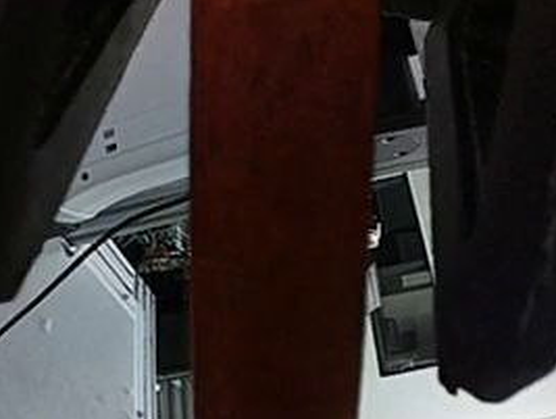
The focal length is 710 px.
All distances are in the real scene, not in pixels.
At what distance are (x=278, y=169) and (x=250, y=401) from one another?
19 mm

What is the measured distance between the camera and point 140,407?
0.924 meters

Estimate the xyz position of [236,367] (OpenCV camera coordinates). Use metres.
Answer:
(-0.003, 0.013, 0.057)

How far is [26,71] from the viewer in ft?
0.181

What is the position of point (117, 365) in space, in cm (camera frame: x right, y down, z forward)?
(-20.7, 19.9, 88.2)

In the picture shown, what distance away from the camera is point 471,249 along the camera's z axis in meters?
0.064

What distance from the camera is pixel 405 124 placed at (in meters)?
0.402

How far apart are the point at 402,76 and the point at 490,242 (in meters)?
0.360

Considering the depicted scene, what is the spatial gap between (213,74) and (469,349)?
0.107ft

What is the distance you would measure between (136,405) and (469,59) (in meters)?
0.884

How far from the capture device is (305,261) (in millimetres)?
56

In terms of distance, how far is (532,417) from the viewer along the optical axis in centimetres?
426.0

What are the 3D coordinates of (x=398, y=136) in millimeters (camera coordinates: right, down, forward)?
(70, -43, 407)

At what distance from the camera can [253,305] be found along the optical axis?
5.6 centimetres

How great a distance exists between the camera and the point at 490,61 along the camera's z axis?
0.099m

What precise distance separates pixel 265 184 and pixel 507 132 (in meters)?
0.022

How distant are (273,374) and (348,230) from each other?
1.3 centimetres

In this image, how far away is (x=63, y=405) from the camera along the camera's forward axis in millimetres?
710
